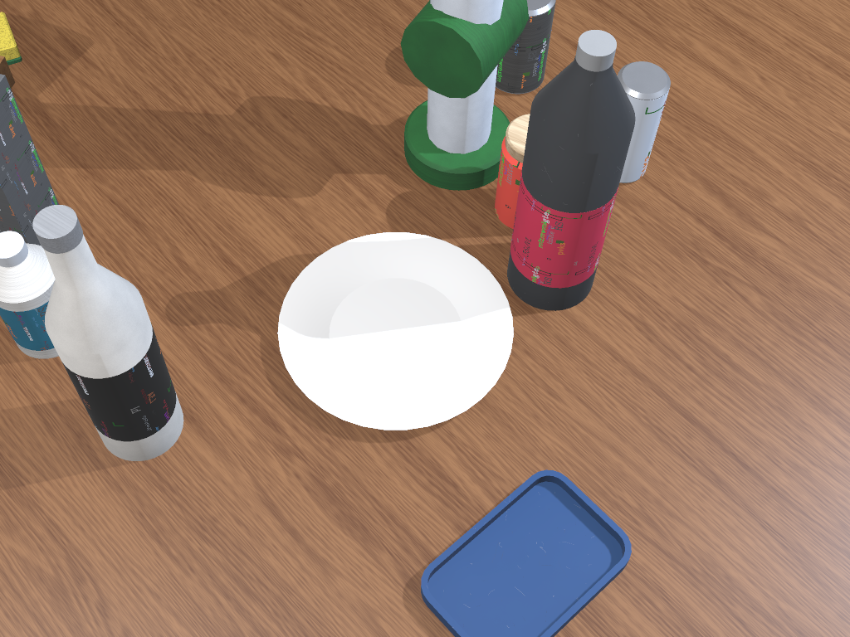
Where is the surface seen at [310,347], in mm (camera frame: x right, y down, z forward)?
(-110, 27, 1028)

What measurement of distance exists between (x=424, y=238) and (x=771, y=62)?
49.9 cm

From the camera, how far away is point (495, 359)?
3.346 ft

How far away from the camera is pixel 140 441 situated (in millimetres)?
941

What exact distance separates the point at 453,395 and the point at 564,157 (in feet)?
0.825

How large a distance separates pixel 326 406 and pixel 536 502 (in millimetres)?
210

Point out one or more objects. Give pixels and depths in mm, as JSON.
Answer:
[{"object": "plate", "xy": [395, 331], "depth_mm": 1048}]

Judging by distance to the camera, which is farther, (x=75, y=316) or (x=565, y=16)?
(x=565, y=16)

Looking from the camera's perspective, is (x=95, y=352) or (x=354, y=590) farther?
(x=354, y=590)

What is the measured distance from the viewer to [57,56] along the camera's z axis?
1.251 m

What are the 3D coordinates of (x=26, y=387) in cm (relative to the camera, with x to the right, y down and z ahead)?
(-37.6, 6.5, 100.9)

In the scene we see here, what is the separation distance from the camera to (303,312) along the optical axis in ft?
3.436

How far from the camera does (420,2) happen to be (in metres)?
1.315

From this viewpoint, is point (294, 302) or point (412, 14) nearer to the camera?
point (294, 302)

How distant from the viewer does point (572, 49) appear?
1.276 metres

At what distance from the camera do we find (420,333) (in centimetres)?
104.7

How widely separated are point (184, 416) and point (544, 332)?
1.164 ft

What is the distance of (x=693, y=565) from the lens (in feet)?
3.042
